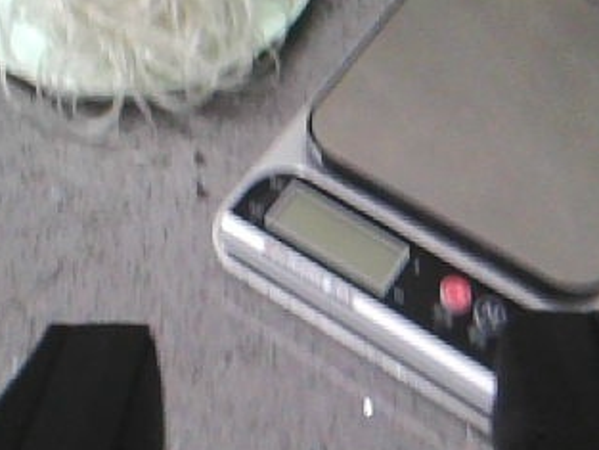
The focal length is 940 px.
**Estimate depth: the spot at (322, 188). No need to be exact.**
I'd estimate 15 inches.

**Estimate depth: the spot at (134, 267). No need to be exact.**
I'd estimate 15 inches.

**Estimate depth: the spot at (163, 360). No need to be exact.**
I'd estimate 14 inches.

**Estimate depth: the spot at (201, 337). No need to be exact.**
I'd estimate 15 inches.

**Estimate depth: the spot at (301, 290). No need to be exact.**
I'd estimate 14 inches.

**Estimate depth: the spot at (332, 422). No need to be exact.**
I'd estimate 14 inches.

